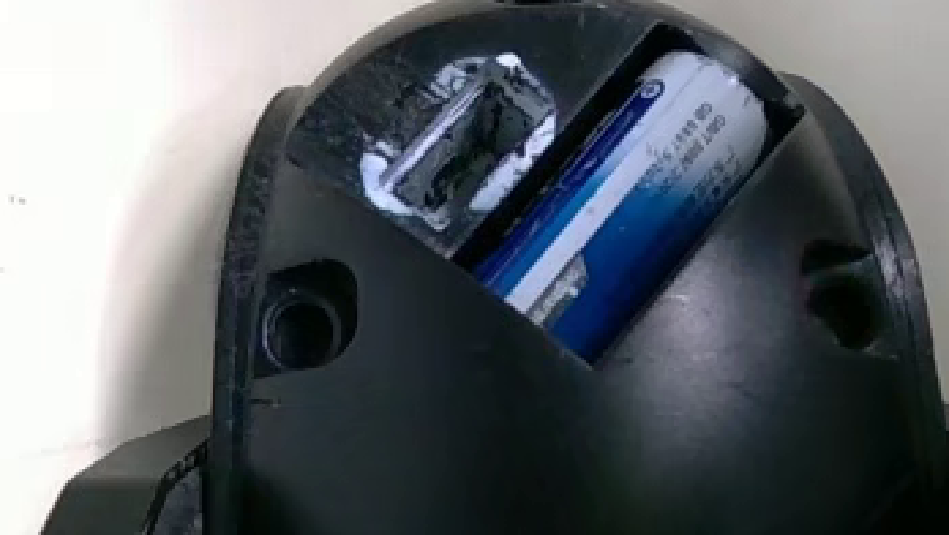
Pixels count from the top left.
Estimate the battery at (639, 192)'s real width, not how big it looks in the image. (Unit: cm) Answer: 1.1
Report the depth value at the battery at (639, 192). (Unit: cm) Answer: 8.4
